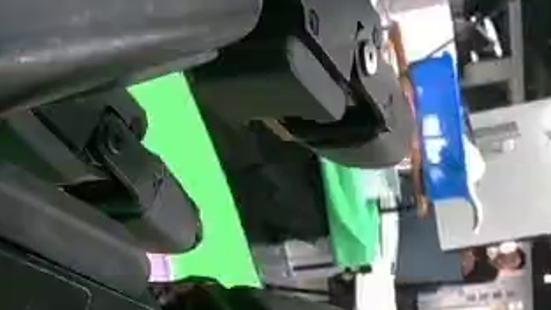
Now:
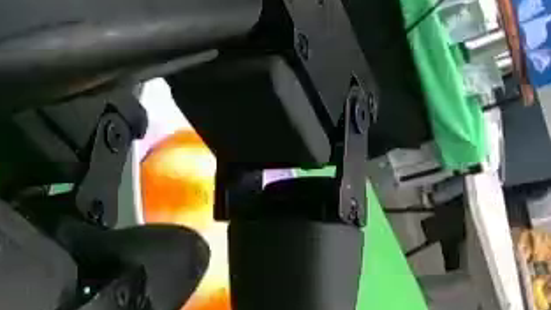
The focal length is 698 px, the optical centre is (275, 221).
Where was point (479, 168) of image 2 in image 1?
[369, 268]
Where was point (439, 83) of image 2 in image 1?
[340, 188]
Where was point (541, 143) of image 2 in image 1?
[432, 249]
